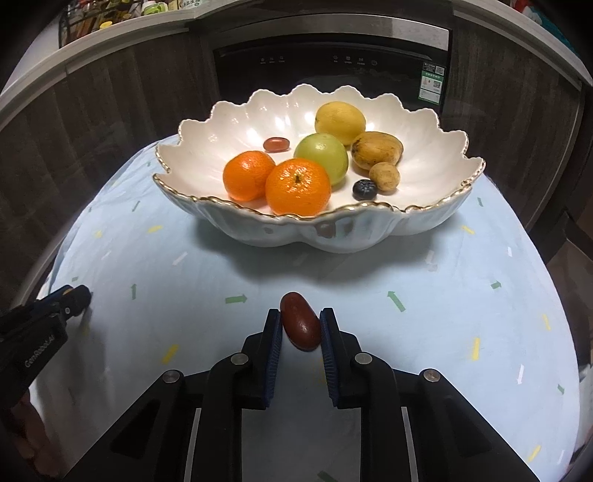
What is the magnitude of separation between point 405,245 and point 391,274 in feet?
0.102

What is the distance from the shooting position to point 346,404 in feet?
0.216

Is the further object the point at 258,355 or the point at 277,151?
the point at 277,151

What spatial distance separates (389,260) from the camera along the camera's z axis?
152mm

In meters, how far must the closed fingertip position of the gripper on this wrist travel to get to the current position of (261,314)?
0.025

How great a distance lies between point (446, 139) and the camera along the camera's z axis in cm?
17.0

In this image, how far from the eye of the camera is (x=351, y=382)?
0.070 meters

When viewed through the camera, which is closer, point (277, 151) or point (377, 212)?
point (377, 212)

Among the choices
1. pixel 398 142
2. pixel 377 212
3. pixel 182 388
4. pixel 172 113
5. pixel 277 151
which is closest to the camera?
pixel 182 388

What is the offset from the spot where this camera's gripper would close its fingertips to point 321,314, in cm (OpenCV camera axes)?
(1.0, -0.6, -1.2)

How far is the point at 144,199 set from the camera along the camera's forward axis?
8.49 inches

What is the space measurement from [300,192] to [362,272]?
0.218 ft

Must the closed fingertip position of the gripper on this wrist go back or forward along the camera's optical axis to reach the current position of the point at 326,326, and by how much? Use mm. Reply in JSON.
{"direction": "back", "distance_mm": 26}

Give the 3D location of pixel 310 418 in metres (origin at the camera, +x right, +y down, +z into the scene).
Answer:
(0.006, 0.081, 0.094)

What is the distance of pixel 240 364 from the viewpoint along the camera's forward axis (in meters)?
0.076

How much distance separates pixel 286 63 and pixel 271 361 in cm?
57.3

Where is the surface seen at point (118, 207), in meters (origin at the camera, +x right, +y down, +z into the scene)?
(-0.223, -0.060, 0.211)

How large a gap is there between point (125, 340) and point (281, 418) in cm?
11.8

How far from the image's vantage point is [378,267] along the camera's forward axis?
14.9 centimetres

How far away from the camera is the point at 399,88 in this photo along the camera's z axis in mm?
330

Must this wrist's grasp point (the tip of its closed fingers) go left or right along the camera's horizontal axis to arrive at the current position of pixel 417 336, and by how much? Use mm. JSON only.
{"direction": "right", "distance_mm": 68}

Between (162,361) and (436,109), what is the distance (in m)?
0.545

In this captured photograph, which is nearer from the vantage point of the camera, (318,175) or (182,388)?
(182,388)

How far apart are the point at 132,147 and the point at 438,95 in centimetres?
69.1

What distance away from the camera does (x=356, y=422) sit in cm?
9.0

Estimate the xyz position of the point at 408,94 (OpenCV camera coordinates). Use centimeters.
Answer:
(21.7, -32.1, 33.1)

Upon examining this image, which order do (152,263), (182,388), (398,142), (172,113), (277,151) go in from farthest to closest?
(172,113), (277,151), (398,142), (152,263), (182,388)
